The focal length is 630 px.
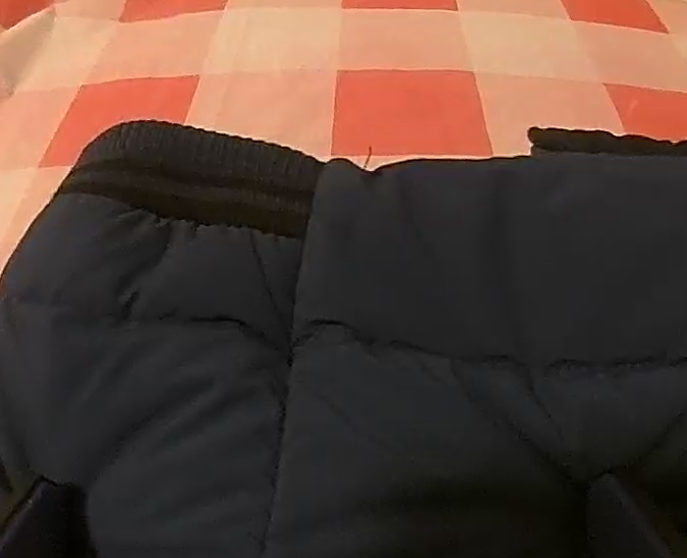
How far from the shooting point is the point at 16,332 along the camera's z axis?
121 millimetres

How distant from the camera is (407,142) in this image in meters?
0.224

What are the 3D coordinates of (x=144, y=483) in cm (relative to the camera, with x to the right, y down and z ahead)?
(-3.6, 3.6, 10.5)

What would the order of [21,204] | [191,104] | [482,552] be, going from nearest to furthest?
[482,552] < [21,204] < [191,104]

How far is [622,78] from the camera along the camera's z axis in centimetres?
25.2

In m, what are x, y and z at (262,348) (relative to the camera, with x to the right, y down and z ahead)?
(-0.016, 0.013, 0.120)

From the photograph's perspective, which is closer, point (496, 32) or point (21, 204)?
point (21, 204)

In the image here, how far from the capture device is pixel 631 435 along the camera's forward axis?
0.348 ft

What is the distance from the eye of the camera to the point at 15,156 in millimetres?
228

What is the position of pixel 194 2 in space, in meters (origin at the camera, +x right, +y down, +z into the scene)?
(-0.076, -0.145, 0.300)

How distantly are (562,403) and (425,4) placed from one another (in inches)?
9.49

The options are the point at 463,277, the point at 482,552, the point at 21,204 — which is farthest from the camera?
the point at 21,204

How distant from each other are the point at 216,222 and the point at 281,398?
0.044 m

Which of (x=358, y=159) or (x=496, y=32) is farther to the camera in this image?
(x=496, y=32)

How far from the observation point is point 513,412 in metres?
0.111

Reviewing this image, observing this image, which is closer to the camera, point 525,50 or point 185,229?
point 185,229

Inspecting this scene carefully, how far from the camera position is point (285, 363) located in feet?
0.392

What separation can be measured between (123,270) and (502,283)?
0.254ft

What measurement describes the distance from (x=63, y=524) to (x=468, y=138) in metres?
0.185

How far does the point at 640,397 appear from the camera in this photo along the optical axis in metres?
0.109

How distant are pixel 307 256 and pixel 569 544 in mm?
76

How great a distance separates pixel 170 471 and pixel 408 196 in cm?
7.4

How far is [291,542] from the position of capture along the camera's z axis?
9.6 centimetres
